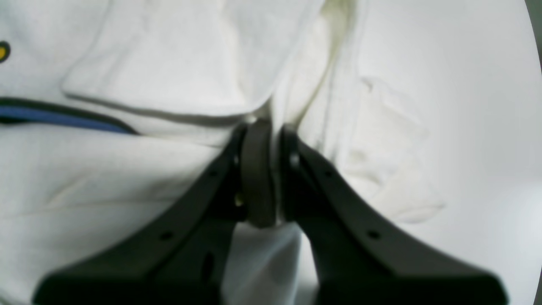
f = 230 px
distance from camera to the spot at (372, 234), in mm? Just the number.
58
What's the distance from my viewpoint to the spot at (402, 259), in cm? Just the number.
4.9
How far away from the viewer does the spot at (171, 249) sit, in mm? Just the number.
53
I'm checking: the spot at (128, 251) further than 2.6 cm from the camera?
yep
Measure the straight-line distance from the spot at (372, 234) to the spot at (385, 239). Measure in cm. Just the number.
0.3
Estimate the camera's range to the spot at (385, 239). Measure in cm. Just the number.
5.5
